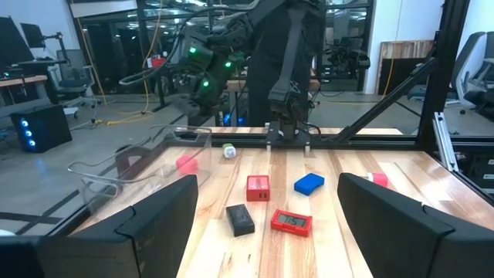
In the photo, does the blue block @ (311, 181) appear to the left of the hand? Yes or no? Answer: No.
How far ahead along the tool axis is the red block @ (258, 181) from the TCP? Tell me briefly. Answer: I'd say 35.4 centimeters.
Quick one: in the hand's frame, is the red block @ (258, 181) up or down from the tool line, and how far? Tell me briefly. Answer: Shift 19.6 centimeters down.
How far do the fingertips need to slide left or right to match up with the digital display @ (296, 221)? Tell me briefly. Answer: Maybe 6.7 centimeters right.
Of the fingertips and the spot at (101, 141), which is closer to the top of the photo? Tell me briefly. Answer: The spot at (101, 141) is closer to the top edge than the fingertips.
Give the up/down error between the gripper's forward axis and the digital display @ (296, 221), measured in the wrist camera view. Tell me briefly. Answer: Around 20.9 centimeters down, I think.
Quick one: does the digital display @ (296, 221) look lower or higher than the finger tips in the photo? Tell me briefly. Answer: The digital display @ (296, 221) is lower in the photo.
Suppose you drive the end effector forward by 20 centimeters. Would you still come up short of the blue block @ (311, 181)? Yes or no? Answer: Yes.
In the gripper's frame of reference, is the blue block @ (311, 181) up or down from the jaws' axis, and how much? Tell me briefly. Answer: Shift 20.2 centimeters down.
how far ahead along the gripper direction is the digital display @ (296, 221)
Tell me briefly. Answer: Estimated 24.6 centimeters.
